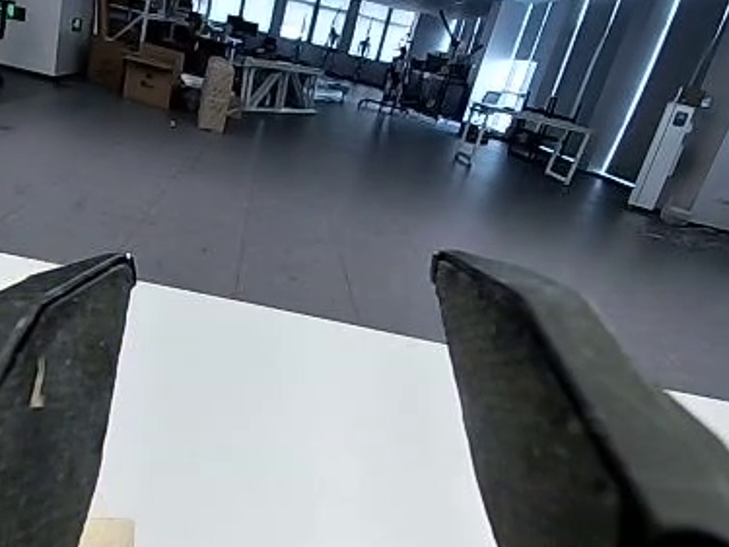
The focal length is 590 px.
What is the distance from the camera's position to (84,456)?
0.252 ft

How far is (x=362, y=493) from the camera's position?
0.34 meters

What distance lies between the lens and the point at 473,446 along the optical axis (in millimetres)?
88

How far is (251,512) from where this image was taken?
0.974 feet

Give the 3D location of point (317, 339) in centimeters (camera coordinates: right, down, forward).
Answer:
(-3.8, 5.2, 46.9)

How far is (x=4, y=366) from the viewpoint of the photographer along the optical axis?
5.8 centimetres

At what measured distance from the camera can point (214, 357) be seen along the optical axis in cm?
40.7

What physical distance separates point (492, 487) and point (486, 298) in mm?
24

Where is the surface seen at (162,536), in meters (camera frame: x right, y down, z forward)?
(-0.092, 0.119, 0.268)

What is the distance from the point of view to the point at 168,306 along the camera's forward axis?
44.7 centimetres

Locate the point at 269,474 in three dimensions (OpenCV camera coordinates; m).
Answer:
(-0.052, 0.108, 0.324)

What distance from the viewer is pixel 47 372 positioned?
66 millimetres

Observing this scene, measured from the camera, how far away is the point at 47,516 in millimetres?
66
